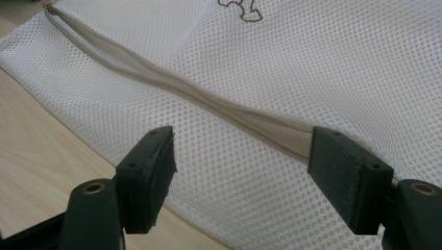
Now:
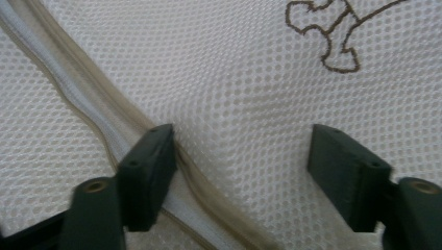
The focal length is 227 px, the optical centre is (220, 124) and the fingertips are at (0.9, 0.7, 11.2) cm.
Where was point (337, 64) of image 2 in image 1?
[250, 17]
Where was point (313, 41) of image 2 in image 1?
[232, 8]
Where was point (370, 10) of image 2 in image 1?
out of view
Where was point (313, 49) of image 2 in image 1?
[234, 12]
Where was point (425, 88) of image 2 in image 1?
[299, 21]
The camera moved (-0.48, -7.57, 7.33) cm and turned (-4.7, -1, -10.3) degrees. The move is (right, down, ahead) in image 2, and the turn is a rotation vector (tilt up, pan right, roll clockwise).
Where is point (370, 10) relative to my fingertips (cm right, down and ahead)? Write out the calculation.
Match in image 1: out of view, so can't triangulate
Depth: about 12.1 cm
Right of the camera = (x - centre x) * depth / focal length = (370 - 220) * 12.1 / 227 = 8.0 cm
Down from the camera = (y - centre y) * depth / focal length = (10 - 124) * 12.1 / 227 = -6.1 cm
From the fingertips = (right, down, depth) - fingertips = (8.0, -6.1, 12.1) - (0.9, 0.7, 11.2) = (7.1, -6.8, 0.9) cm
If I closed now, would that point be between the fingertips? no
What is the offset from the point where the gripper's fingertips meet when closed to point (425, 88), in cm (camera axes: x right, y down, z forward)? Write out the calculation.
Match in image 1: (299, 21)
Lens distortion: small
Without the rotation = (299, 21) rotated by (4.7, 1, 10.3) degrees = (326, 14)
Disparity in x = 326 - 425 = -99 px
Pixels from centre = 326 - 220 = 106 px
Depth = (focal length * move right - pixels from centre * move ahead) / disparity = (227 * (-0.48) - 106 * 7.33) / (-99) = (-108.96 - 776.98) / (-99) = -885.94 / (-99) = 8.9 cm
Right of the camera = (x - centre x) * depth / focal length = (425 - 220) * 8.9 / 227 = 8.0 cm
Down from the camera = (y - centre y) * depth / focal length = (88 - 124) * 8.9 / 227 = -1.4 cm
From the fingertips = (right, down, depth) - fingertips = (8.0, -1.4, 8.9) - (0.9, 0.7, 11.2) = (7.1, -2.1, -2.3) cm
If I closed now, would that point be between the fingertips? no
